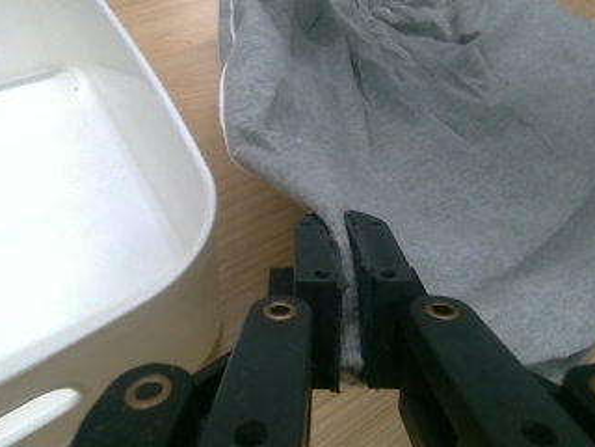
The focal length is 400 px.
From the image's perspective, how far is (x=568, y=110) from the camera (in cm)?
29.2

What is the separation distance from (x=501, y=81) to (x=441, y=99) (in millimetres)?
56

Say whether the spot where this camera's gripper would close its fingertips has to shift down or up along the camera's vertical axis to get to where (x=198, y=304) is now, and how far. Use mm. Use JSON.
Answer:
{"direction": "down", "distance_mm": 20}

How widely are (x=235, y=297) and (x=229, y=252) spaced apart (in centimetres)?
2.7

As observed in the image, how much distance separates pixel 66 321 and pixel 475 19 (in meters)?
0.372

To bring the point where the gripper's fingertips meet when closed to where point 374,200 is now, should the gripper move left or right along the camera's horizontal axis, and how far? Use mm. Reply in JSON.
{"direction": "right", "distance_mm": 35}

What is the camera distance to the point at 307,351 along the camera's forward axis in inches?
2.45

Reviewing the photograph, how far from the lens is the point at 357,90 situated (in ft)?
0.919

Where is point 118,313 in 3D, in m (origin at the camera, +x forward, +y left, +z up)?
(0.099, 0.045, -0.022)

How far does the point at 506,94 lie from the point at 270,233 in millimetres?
206

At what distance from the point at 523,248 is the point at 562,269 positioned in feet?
0.070

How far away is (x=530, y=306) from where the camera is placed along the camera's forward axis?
0.201 m

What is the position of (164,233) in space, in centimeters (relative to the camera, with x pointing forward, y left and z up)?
(22.7, 7.5, -0.6)

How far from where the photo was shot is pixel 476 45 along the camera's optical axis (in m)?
0.321

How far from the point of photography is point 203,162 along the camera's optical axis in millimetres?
132

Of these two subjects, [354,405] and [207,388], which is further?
[354,405]

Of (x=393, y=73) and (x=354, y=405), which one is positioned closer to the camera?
(x=354, y=405)

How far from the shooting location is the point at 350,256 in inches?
4.03

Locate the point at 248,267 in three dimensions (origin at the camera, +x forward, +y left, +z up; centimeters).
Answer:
(21.8, 2.7, -2.4)

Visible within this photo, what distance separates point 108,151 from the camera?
0.260 meters

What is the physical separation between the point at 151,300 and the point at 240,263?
11.6cm

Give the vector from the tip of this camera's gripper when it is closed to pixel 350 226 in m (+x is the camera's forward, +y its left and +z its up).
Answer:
(0.000, -0.005, 0.006)

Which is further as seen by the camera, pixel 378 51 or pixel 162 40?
pixel 162 40

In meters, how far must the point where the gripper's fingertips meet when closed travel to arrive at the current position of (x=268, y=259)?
0.113

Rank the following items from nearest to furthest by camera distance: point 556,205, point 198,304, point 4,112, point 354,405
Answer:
1. point 198,304
2. point 354,405
3. point 556,205
4. point 4,112

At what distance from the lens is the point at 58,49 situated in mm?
294

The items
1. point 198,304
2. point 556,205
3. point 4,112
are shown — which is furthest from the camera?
point 4,112
